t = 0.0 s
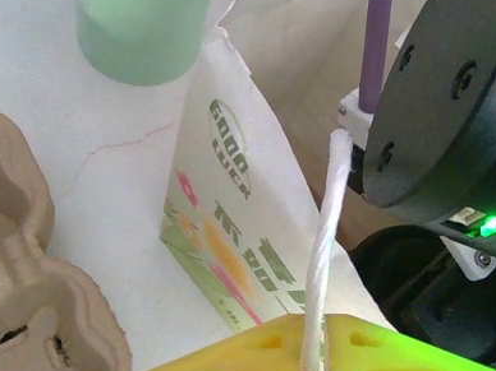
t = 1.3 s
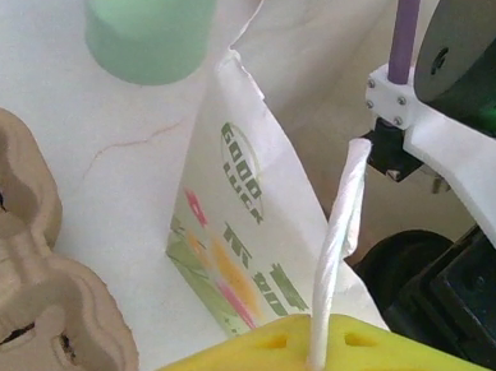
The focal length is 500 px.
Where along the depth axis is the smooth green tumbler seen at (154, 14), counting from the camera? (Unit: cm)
35.9
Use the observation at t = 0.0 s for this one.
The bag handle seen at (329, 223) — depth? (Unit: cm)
8.2
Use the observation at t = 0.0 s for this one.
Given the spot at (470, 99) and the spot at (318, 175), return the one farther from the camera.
spot at (318, 175)
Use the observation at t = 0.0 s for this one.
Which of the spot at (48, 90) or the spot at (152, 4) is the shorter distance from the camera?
spot at (152, 4)
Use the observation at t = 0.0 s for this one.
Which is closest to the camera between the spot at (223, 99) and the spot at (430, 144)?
spot at (430, 144)
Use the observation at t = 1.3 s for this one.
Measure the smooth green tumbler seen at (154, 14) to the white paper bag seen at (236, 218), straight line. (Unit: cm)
20.9
